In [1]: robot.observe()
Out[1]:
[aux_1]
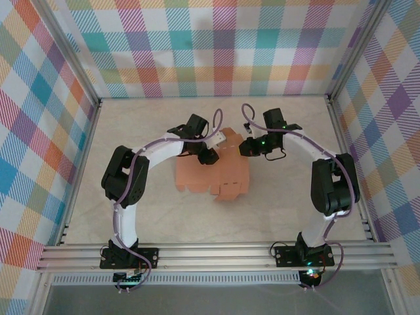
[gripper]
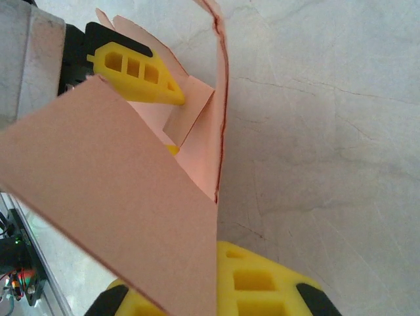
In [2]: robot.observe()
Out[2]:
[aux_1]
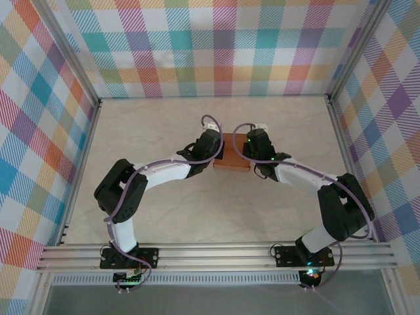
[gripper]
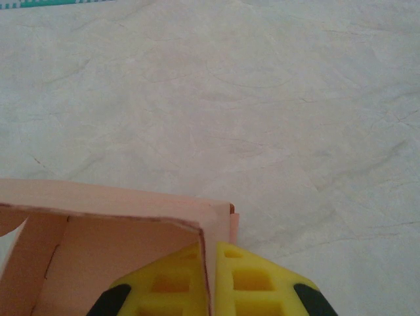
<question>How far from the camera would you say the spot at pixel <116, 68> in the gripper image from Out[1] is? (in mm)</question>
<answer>Approximately 154 mm</answer>
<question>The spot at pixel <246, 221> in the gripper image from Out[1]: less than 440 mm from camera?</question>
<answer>Yep</answer>
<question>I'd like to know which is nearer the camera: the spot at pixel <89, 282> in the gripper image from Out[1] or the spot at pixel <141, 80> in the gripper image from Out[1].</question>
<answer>The spot at pixel <141, 80> in the gripper image from Out[1]</answer>
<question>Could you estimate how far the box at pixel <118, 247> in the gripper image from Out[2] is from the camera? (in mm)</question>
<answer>Approximately 209 mm</answer>
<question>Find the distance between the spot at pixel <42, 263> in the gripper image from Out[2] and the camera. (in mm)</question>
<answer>Approximately 196 mm</answer>
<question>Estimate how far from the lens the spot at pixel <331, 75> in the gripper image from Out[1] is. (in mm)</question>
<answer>Approximately 172 mm</answer>
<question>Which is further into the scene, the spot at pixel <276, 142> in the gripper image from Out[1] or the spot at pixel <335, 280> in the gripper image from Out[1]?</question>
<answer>The spot at pixel <276, 142> in the gripper image from Out[1]</answer>
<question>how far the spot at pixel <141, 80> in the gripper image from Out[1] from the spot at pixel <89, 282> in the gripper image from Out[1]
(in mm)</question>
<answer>Approximately 306 mm</answer>
